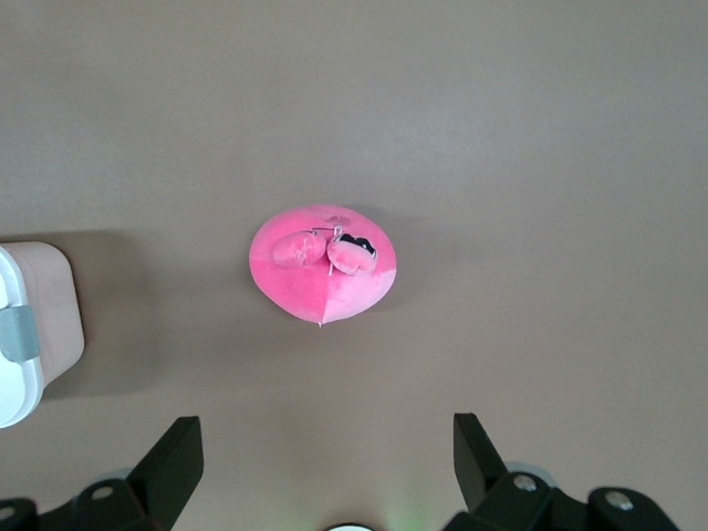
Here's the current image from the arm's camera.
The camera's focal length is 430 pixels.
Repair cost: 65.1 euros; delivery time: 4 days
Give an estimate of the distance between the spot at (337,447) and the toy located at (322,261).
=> approximately 14.3in
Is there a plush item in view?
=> Yes, there is.
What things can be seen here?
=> There is a pink plush item, part of a pale container with a blue-grey clip, and two black gripper fingers on a plain greyish surface.
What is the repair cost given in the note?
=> The repair cost is 65.1 euros.
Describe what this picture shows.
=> A round pink plush item lies on a plain greyish surface, with a pale container partly in view at the left and black gripper parts along the bottom edge.
